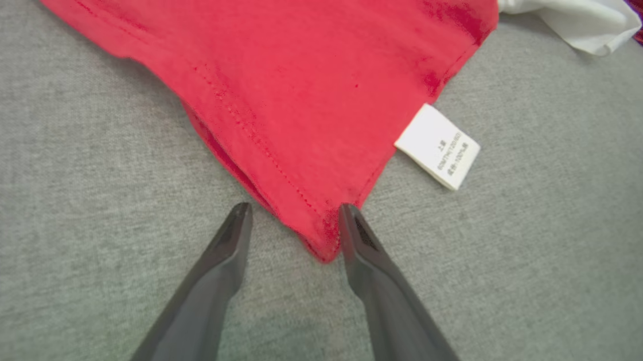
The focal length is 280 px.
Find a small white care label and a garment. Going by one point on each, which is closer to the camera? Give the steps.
Small white care label: at (436, 144), depth ~ 11.8 cm
Garment: at (593, 23), depth ~ 18.3 cm
Depths: 11.8 < 18.3
Closer to the camera: small white care label
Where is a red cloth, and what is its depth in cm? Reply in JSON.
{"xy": [303, 78], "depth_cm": 12.0}
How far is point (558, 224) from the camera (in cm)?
12.9
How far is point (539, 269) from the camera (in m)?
0.119
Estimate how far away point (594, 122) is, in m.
0.167
